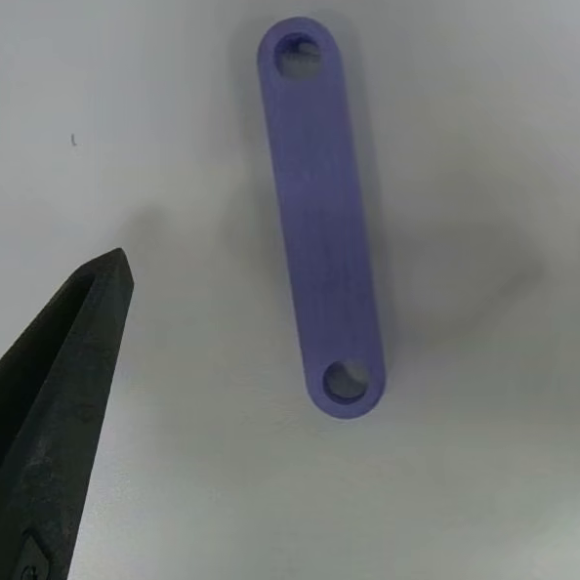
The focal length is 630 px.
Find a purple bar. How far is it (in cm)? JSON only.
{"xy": [320, 220], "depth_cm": 13.8}
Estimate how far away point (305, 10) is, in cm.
14.3
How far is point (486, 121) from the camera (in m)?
0.140
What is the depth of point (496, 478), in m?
0.145
